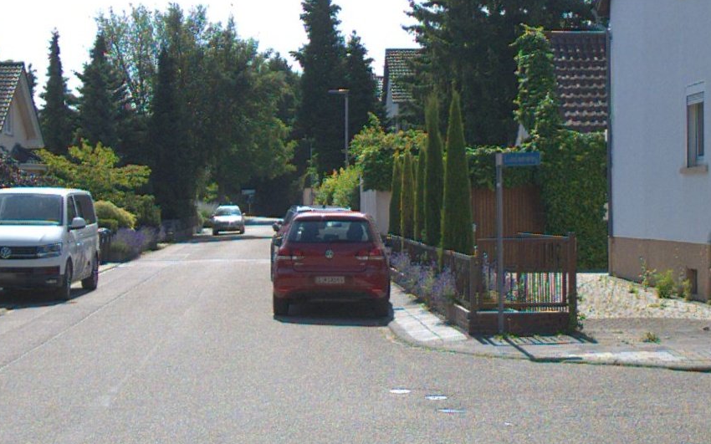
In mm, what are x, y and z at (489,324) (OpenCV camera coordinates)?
(1647, 1206, 16677)

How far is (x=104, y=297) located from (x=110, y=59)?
45974 mm

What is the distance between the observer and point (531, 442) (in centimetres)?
893

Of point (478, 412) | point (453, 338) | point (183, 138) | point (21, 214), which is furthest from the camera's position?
point (183, 138)

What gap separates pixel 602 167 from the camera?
3104cm

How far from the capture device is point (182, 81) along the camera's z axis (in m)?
68.4

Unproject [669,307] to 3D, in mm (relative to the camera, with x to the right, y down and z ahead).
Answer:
(4525, 1169, 19589)

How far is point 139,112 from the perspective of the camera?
7031cm

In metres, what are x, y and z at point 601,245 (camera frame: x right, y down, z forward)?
(5.68, 0.51, 31.34)

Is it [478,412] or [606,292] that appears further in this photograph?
[606,292]

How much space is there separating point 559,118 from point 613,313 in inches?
528

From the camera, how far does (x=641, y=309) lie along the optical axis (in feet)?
63.0

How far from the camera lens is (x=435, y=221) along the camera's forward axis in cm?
2164

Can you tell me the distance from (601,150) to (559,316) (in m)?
15.0

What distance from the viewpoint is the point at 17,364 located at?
14.3 meters

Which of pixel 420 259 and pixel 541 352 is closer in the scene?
pixel 541 352

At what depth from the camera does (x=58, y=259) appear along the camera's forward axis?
23417 millimetres

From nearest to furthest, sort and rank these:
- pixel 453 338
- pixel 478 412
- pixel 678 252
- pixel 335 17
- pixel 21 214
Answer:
pixel 478 412
pixel 453 338
pixel 678 252
pixel 21 214
pixel 335 17

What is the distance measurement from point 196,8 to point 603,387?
188ft

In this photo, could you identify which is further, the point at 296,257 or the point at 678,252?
the point at 678,252

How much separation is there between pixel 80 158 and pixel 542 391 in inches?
1619

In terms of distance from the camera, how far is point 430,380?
1231 centimetres

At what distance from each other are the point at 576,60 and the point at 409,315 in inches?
609
